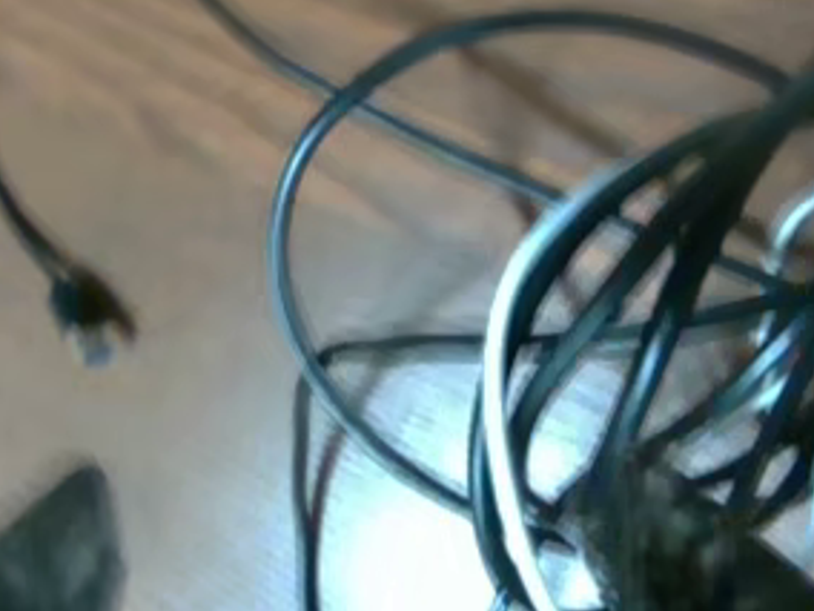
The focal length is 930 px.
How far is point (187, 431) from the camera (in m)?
0.312
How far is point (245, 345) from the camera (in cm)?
29.8
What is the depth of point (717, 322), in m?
0.221
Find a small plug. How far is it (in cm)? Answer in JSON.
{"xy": [90, 311], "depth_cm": 33.0}
